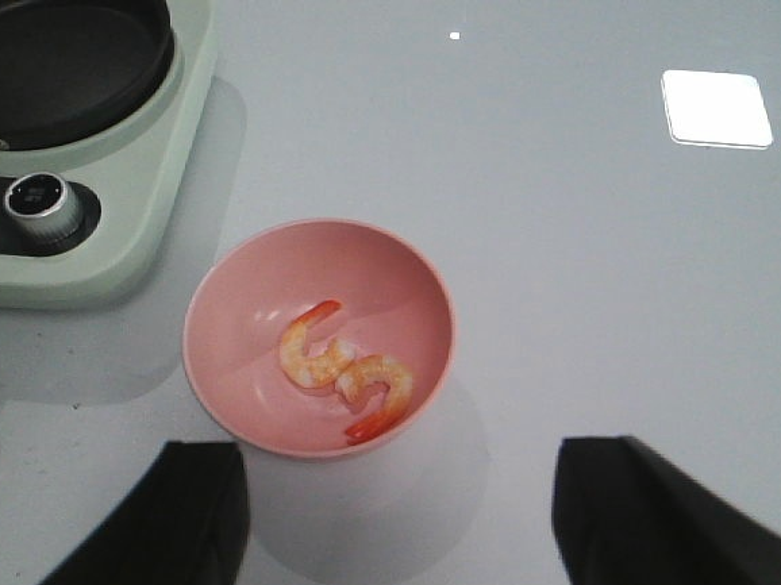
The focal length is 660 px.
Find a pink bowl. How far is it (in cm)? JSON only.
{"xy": [292, 266], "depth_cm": 37.3}
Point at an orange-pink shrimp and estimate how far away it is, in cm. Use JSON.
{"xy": [319, 370], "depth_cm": 36.9}
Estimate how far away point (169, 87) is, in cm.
41.1
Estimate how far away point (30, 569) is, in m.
0.328
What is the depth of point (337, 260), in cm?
37.6
